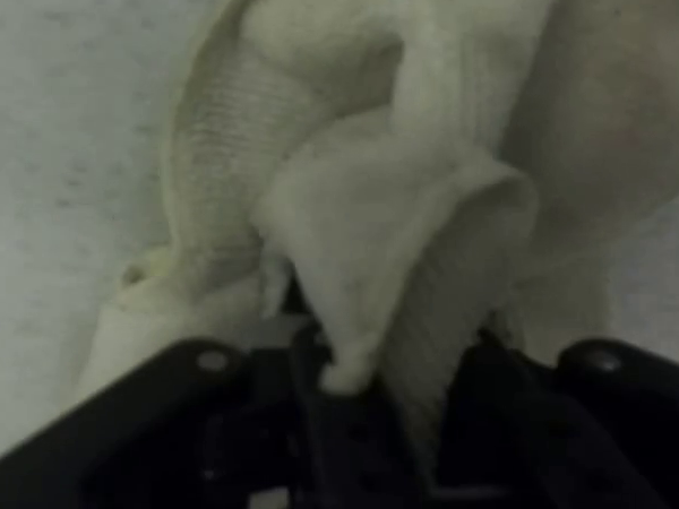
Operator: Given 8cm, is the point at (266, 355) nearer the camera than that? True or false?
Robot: false
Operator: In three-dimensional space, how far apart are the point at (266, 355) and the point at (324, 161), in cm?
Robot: approx 3.8cm
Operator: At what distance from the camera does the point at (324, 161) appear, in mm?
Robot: 149mm from the camera.
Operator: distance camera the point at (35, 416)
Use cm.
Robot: It's 19.4cm away.
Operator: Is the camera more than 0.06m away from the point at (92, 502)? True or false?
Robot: true
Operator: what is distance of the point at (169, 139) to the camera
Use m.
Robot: Approximately 0.157m.
